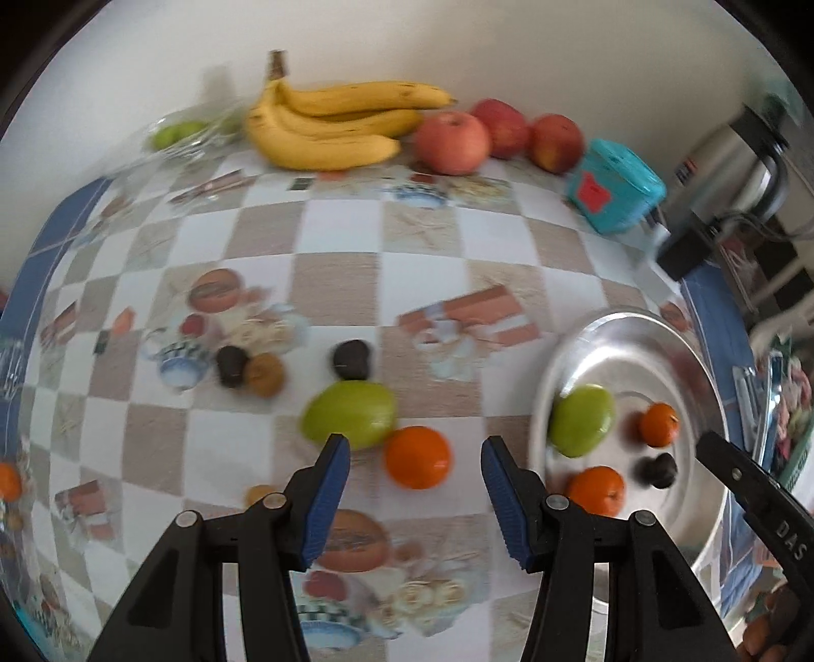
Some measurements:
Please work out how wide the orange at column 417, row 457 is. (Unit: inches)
Something like 1.4 inches.

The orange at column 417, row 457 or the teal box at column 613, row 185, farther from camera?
Looks like the teal box.

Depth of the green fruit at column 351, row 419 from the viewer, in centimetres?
15.2 centimetres or so.

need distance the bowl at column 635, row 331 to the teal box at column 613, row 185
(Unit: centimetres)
I'd say 14.8 centimetres.

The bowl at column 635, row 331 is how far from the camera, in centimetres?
It's about 20.8 centimetres away.

